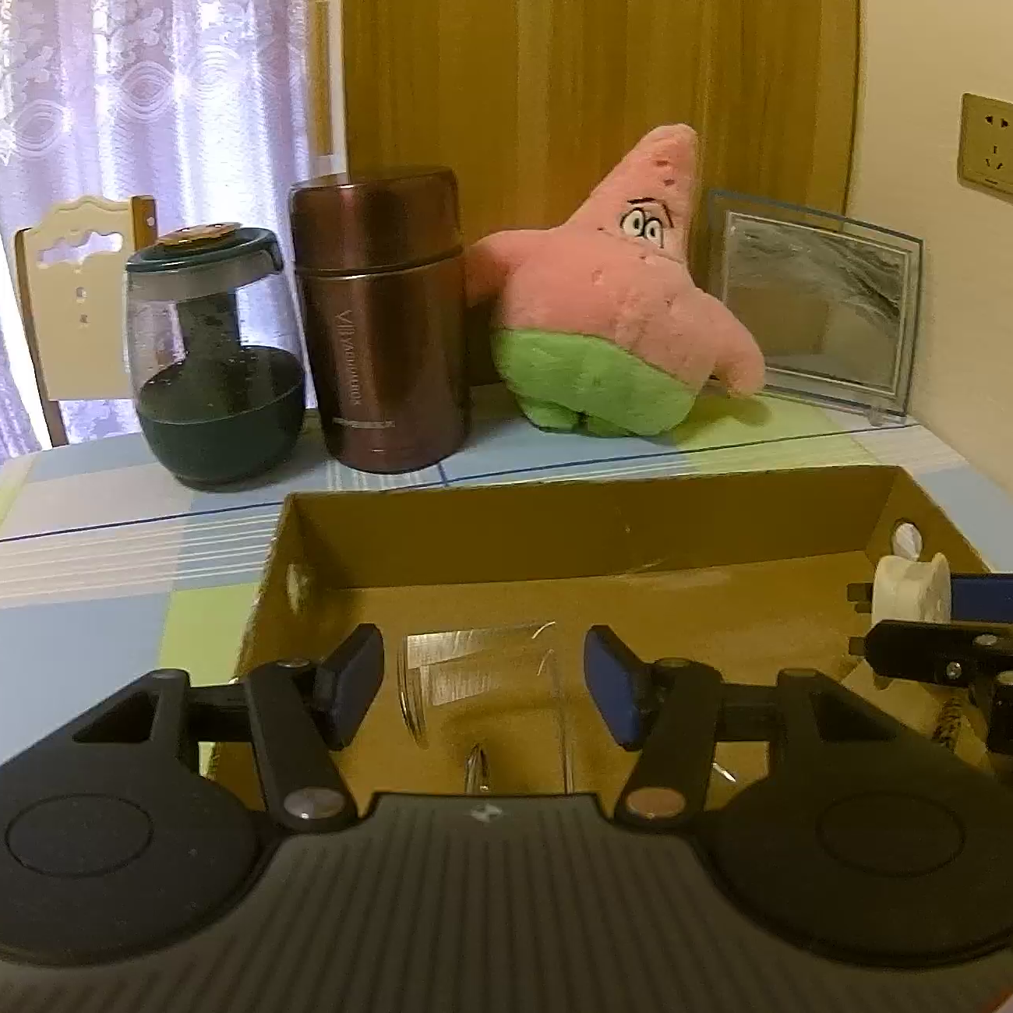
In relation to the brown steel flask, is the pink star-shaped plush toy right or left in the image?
right
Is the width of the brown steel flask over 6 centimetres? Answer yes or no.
Yes
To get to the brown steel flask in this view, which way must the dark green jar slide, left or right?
right
